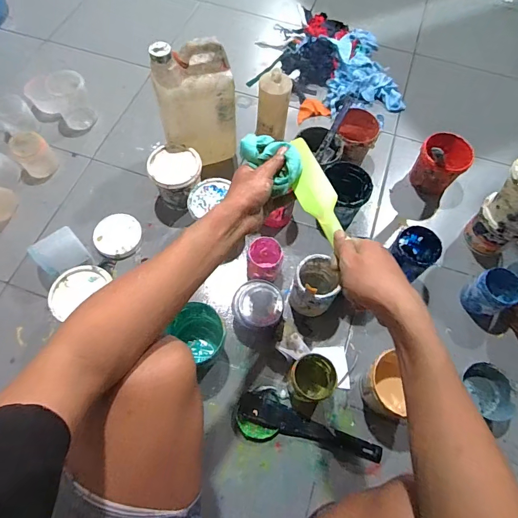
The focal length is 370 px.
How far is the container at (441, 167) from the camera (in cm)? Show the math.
Edge pixels: (414, 187), (463, 138)
Physical span: about 19.2 cm
Span in the image = sqrt((463 - 414)^2 + (187 - 138)^2) = 69 px
Distance = focal length * physical span / span in the image = 370 * 19.2 / 69 = 103.0 cm
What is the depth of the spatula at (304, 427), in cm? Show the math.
Edge pixels: (240, 397), (382, 455)
Physical span: about 31.6 cm
Span in the image = sqrt((382 - 240)^2 + (455 - 397)^2) = 153 px
Distance = focal length * physical span / span in the image = 370 * 31.6 / 153 = 76.4 cm
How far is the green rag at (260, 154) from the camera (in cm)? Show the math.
Edge pixels: (247, 134), (293, 188)
Physical span: about 9.9 cm
Span in the image = sqrt((293 - 247)^2 + (188 - 134)^2) = 71 px
Distance = focal length * physical span / span in the image = 370 * 9.9 / 71 = 51.6 cm
